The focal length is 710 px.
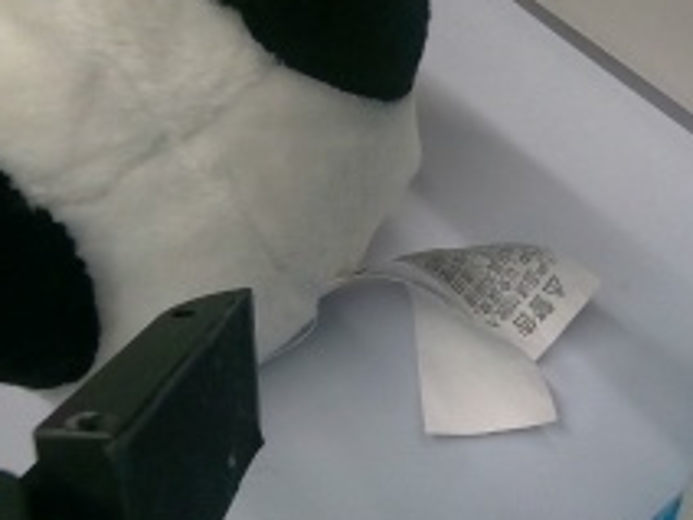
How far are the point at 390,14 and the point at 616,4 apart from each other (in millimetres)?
112

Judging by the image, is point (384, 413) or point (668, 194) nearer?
point (384, 413)

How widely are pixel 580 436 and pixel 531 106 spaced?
12.0 cm

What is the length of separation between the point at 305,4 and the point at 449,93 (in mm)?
123

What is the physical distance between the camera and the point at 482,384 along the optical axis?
18.8 cm

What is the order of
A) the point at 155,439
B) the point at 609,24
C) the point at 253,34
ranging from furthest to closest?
the point at 609,24
the point at 253,34
the point at 155,439

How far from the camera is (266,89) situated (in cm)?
14.7

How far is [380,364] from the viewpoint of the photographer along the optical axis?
0.20 m

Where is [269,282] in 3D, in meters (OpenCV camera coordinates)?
(-0.017, 0.005, 0.165)

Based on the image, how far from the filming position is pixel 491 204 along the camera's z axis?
0.726ft

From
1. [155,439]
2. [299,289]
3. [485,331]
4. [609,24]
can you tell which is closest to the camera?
[155,439]

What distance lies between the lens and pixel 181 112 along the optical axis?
0.14 meters

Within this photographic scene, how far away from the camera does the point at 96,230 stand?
0.14m

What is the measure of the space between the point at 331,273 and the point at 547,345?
2.47 inches

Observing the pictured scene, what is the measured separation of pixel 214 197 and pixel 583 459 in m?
0.11

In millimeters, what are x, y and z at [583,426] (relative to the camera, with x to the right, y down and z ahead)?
(61, 43, 176)

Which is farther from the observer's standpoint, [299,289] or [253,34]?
[299,289]

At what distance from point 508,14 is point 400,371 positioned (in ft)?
0.51

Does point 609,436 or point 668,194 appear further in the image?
point 668,194

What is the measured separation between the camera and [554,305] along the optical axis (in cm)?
19.3

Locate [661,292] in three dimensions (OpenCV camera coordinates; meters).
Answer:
(0.090, 0.009, 0.193)

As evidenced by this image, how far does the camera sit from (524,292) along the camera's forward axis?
0.643 feet

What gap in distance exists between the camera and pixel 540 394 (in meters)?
0.18
